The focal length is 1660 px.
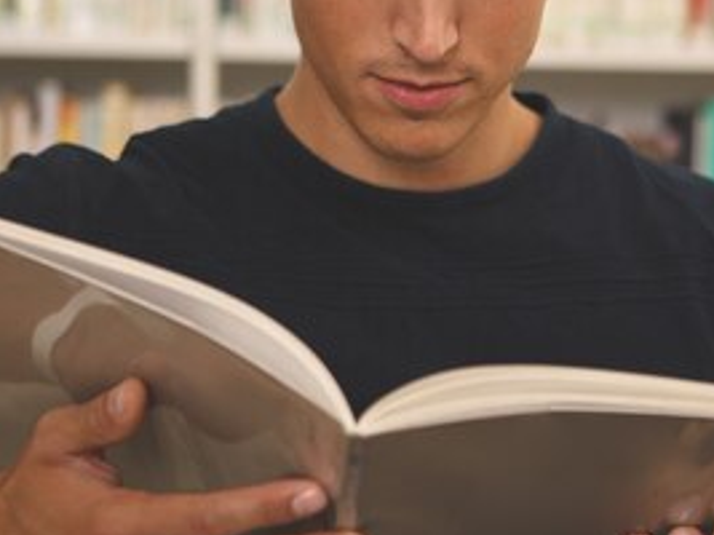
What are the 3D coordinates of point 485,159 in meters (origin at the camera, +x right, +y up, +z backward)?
(0.09, 0.08, -1.18)

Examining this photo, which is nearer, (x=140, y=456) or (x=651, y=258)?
(x=140, y=456)

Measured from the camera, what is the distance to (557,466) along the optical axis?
2.71ft

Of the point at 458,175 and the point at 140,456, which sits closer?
the point at 140,456

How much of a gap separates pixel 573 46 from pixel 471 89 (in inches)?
73.6

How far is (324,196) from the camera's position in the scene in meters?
1.14

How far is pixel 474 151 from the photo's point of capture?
1173 mm

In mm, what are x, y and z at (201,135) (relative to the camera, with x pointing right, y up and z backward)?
(-109, 94, -1185)

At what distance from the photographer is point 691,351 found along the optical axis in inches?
45.0

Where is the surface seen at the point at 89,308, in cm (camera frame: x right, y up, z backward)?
(-13, -2, -83)

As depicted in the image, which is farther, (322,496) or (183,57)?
(183,57)

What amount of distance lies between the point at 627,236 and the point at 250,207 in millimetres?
268

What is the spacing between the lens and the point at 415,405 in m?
0.77

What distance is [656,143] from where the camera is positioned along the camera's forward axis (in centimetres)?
305

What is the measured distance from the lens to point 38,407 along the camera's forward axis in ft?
3.10

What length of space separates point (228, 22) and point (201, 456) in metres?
2.15

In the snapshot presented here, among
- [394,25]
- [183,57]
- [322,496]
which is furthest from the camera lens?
[183,57]

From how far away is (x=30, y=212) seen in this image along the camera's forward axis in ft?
3.76

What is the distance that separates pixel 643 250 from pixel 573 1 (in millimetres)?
1824

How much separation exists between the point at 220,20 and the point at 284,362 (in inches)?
89.2

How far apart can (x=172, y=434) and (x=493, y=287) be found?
1.05ft

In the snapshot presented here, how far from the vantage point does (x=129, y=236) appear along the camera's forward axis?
44.9 inches

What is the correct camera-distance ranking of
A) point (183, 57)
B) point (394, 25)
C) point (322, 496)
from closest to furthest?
point (322, 496), point (394, 25), point (183, 57)
